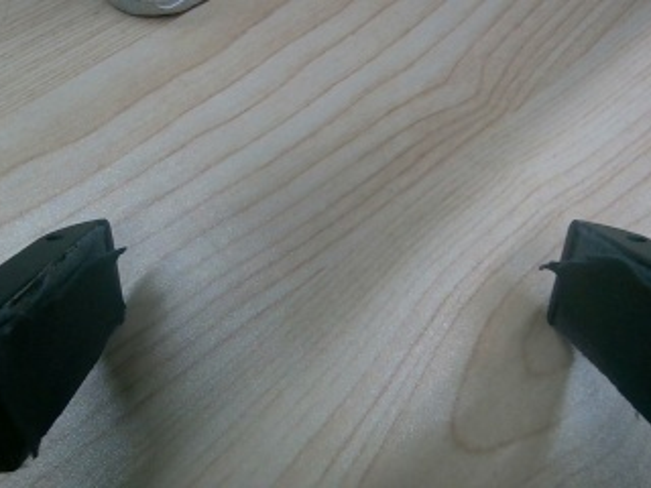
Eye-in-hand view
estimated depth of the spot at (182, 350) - 0.094 m
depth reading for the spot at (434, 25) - 0.133 m
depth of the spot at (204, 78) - 0.120 m
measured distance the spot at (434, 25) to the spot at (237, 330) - 0.105 m
